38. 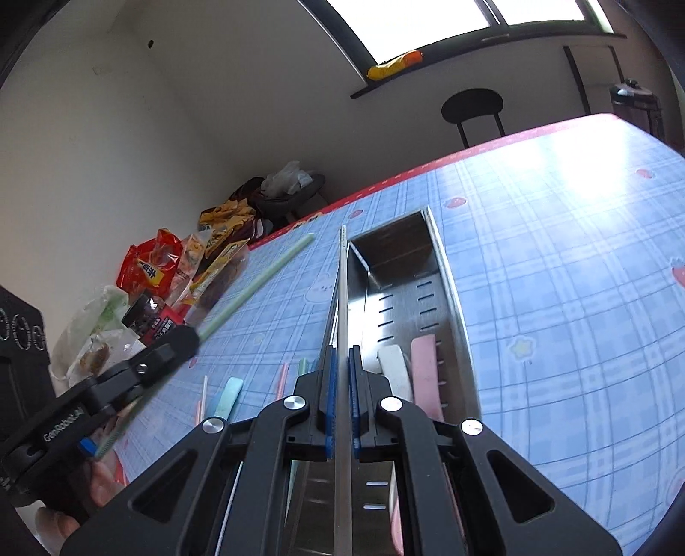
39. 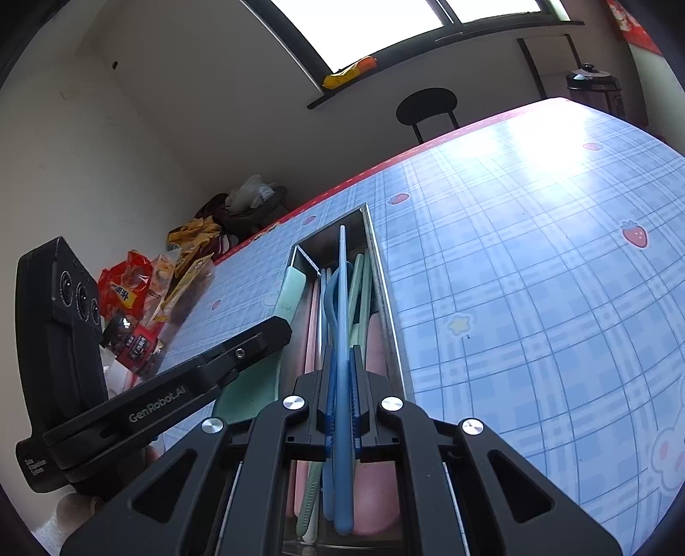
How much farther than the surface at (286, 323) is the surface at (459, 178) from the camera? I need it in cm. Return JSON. {"answer_cm": 11.6}
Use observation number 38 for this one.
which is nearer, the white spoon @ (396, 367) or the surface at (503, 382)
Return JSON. {"answer": "surface at (503, 382)"}
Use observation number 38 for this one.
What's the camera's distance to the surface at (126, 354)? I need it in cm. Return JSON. {"answer_cm": 46.3}
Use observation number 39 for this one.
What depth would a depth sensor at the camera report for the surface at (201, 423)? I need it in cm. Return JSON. {"answer_cm": 6.4}
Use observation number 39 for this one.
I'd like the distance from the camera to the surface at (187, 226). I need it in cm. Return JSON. {"answer_cm": 102.1}
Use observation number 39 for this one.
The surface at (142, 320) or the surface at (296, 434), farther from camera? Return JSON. {"answer": "surface at (142, 320)"}
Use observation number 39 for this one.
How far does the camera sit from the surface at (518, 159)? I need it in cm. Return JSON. {"answer_cm": 22.9}
